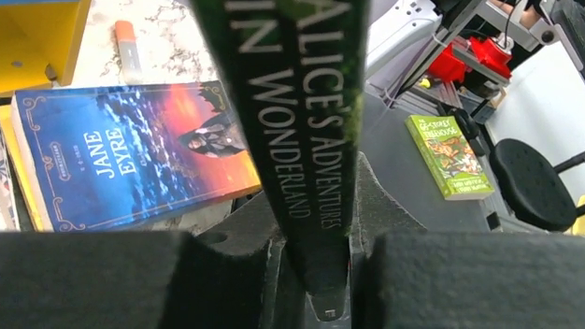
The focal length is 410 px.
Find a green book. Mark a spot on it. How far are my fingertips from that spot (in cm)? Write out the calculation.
Where the fingertips would meet: pixel (329, 160), depth: about 14.9 cm
Green book: pixel (442, 144), depth: about 86.1 cm
Forward = object depth - fingertip depth = 86.1 - 14.9 = 71.2 cm
Right of the fingertips: about 20.7 cm
Down from the fingertips: about 5.5 cm
Total distance = sqrt(forward^2 + right^2 + down^2) = sqrt(71.2^2 + 20.7^2 + 5.5^2) = 74.4 cm
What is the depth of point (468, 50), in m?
1.415
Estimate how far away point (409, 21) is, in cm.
55.3
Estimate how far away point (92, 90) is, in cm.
40.0
